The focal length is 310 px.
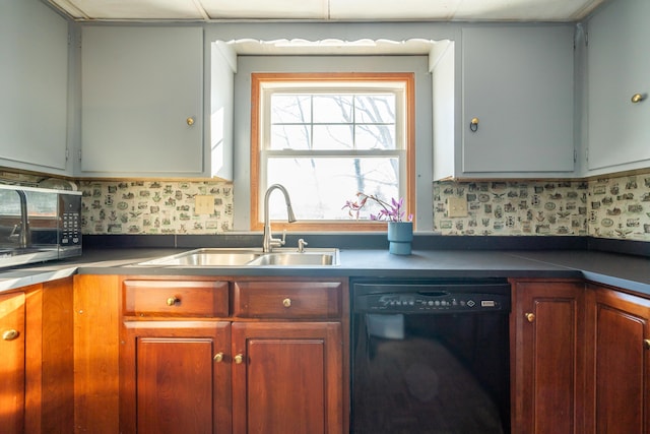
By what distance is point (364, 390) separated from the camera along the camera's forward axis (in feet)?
3.89

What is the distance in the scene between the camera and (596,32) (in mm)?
1478

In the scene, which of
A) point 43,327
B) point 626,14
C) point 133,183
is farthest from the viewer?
point 133,183

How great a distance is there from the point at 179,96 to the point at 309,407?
1537mm

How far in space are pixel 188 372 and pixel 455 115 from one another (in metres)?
1.66

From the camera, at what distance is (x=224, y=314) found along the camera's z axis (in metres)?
1.21

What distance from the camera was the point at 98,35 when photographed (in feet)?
5.14

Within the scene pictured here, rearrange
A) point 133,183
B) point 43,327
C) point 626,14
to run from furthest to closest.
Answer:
point 133,183 → point 626,14 → point 43,327

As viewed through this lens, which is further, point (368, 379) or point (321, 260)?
point (321, 260)

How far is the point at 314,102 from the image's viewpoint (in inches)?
77.5

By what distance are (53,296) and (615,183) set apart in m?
2.65

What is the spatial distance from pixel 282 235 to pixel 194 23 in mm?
1184

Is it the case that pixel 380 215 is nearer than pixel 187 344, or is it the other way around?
pixel 187 344

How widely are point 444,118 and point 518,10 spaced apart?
0.57m

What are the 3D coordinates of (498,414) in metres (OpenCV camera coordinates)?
(0.66, 0.75, 1.18)

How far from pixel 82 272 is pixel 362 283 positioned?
3.58 ft

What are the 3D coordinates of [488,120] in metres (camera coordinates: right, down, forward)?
(0.81, -0.48, 1.55)

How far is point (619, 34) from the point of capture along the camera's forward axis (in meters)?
1.38

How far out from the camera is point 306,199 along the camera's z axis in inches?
76.0

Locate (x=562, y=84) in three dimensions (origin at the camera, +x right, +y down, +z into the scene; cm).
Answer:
(118, -66, 155)

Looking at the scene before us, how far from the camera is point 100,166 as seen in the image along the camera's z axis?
1.57 m

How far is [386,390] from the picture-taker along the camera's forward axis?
1.18 m
